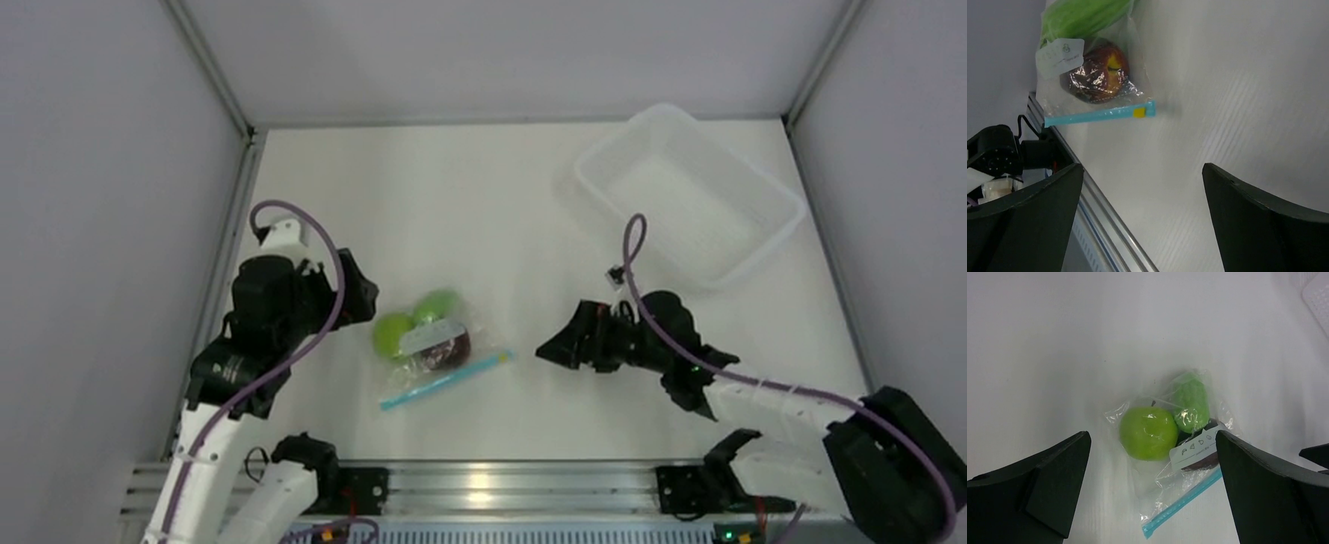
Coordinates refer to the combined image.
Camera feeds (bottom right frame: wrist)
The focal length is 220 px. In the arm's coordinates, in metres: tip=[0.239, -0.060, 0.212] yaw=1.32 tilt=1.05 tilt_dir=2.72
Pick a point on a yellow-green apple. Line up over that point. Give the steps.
Yellow-green apple: at (1148, 432)
Where the gripper would land: (1121, 439)
Offset right in the image ≈ 0.030 m
Offset up in the image ≈ 0.009 m
Image right, in the arm's axes = (cos(yaw), sin(yaw)) = (cos(1.32), sin(1.32)) = (0.248, 0.969)
Image up, in the arm's axes = (-sin(yaw), cos(yaw)) = (-0.969, 0.248)
Move = offset right · image right + offset up · image up = 0.030 · (0.248, 0.969) + 0.009 · (-0.969, 0.248) = (-0.001, 0.031) m
New position = tip + move = (0.239, -0.060) + (-0.001, 0.031) = (0.238, -0.029) m
Length of the move = √((-0.001)² + 0.031²) = 0.031 m
Lined up before moving (within 0.02 m)? 0.031 ≥ 0.02, so no
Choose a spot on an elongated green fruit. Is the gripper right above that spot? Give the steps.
Elongated green fruit: at (1191, 405)
Where the gripper would land: (1121, 439)
Offset right in the image ≈ 0.089 m
Offset up in the image ≈ 0.044 m
Image right, in the arm's axes = (cos(yaw), sin(yaw)) = (cos(1.32), sin(1.32)) = (0.248, 0.969)
Image up, in the arm's axes = (-sin(yaw), cos(yaw)) = (-0.969, 0.248)
Move = offset right · image right + offset up · image up = 0.089 · (0.248, 0.969) + 0.044 · (-0.969, 0.248) = (-0.021, 0.097) m
New position = tip + move = (0.239, -0.060) + (-0.021, 0.097) = (0.218, 0.037) m
Length of the move = √((-0.021)² + 0.097²) = 0.099 m
Lined up (within 0.02 m)? 0.099 ≥ 0.02, so no
